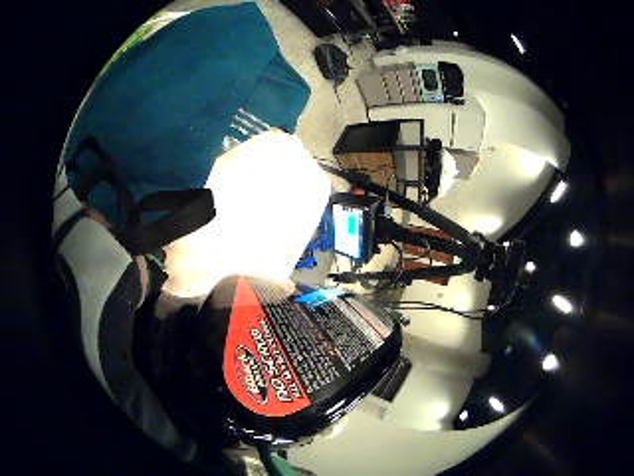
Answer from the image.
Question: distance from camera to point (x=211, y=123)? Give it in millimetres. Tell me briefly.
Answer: The range from the camera to point (x=211, y=123) is 83 mm.

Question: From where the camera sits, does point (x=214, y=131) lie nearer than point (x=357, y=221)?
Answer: yes

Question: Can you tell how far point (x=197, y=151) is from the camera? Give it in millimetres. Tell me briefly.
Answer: The camera sees point (x=197, y=151) at a depth of 88 mm.

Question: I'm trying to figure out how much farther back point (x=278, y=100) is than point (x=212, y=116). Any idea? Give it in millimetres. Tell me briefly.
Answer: Point (x=278, y=100) is farther from the camera than point (x=212, y=116) by 34 mm.

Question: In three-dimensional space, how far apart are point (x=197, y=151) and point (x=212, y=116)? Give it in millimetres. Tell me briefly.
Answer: The Euclidean distance from point (x=197, y=151) to point (x=212, y=116) measures 31 mm.

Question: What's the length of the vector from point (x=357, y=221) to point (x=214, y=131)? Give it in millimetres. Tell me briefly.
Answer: distance from point (x=357, y=221) to point (x=214, y=131) is roughly 253 mm

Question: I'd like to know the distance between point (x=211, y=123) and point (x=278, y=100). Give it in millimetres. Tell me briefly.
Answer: Taking depth into account, point (x=211, y=123) and point (x=278, y=100) are 70 mm apart.

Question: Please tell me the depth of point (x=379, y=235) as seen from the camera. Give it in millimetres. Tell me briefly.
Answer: The distance from the camera to point (x=379, y=235) is 293 mm.

